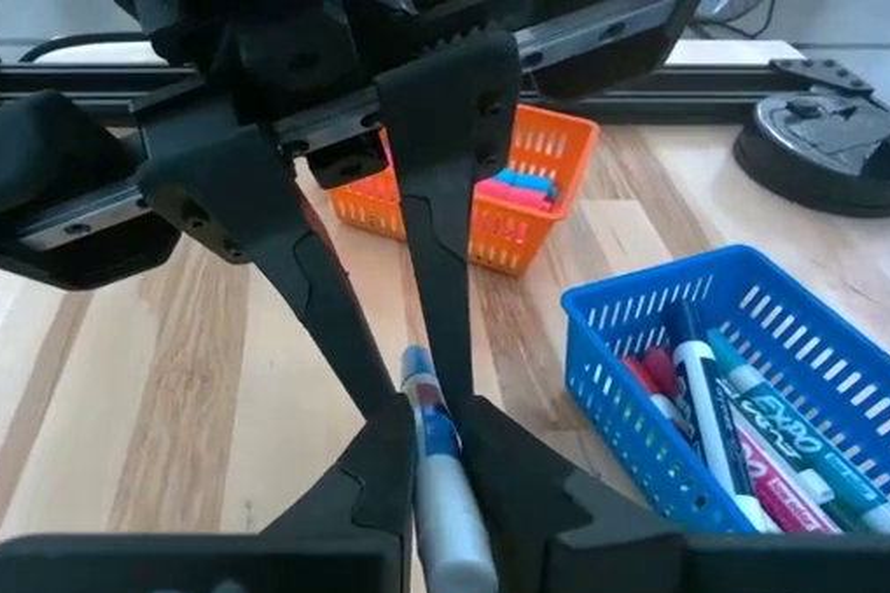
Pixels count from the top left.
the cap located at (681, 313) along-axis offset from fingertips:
0.160 m
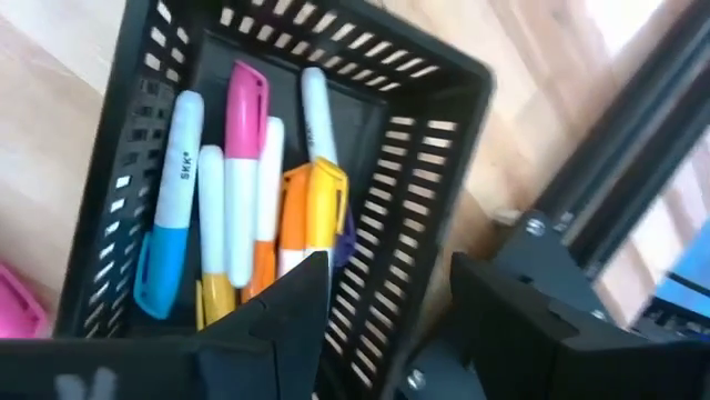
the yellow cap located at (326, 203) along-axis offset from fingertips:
0.047 m
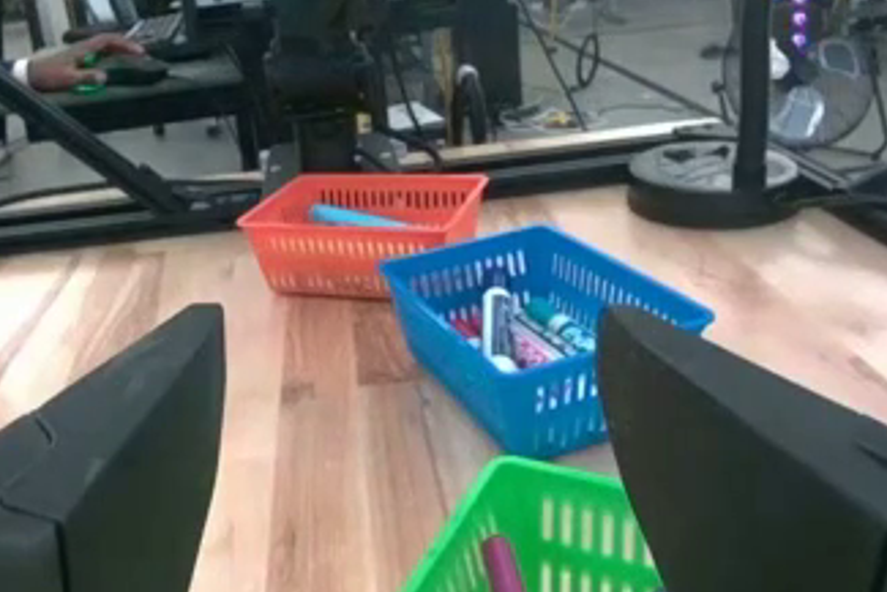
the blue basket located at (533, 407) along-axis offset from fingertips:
0.235 m
